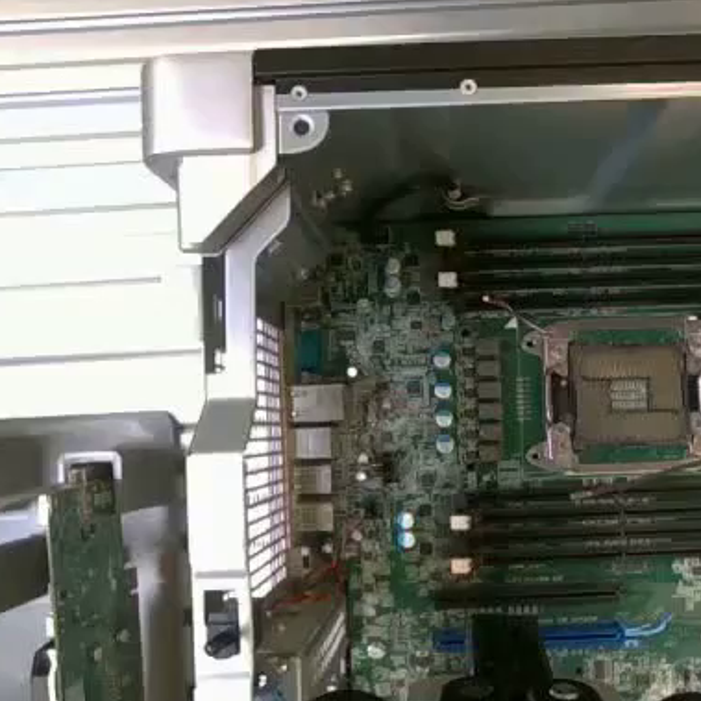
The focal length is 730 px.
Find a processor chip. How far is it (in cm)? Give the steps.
Location: (627, 387)
Edge pixels: (574, 396), (685, 392)
Size in pixels = √((685 - 574)² + (396 - 392)²) = 111 px
True size ≈ 5.5 cm
Depth = focal length · true size / size in pixels = 730 · 5.5 / 111 = 36.2 cm
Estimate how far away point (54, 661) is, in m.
0.30
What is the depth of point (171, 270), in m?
0.39
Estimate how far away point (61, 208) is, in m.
0.39
